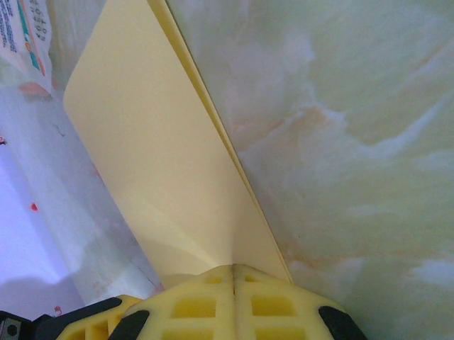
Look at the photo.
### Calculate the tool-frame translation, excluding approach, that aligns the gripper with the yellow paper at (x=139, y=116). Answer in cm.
Left: 3.5 cm, up: 4.7 cm

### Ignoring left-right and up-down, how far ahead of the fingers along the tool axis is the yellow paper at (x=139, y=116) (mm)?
Around 32 mm

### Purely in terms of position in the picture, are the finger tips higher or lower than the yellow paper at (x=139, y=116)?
Lower

